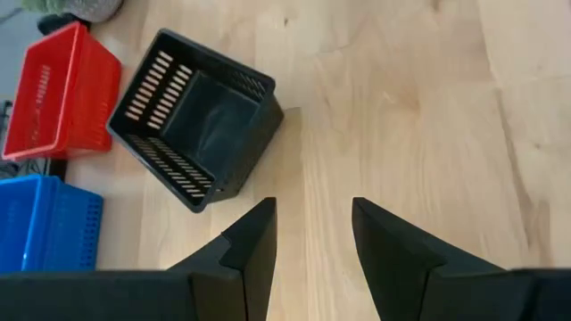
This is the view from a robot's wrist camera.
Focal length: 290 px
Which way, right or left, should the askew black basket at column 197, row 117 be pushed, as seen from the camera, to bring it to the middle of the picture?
right
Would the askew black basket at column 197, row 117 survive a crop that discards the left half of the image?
no
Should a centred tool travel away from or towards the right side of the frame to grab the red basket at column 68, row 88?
away from
